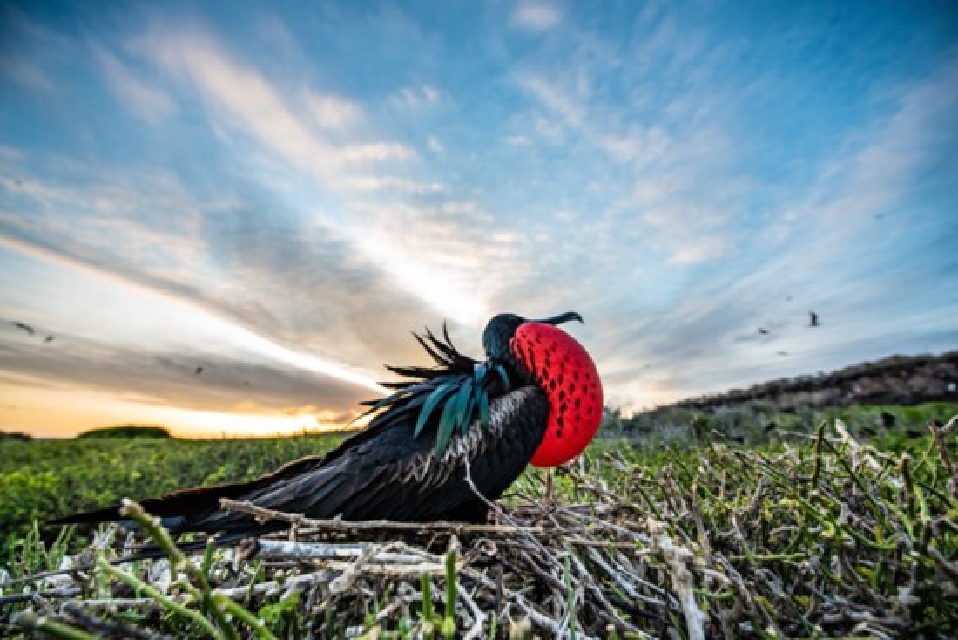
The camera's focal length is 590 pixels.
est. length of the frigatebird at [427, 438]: 33.5 in
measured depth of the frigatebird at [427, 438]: 35.6 in
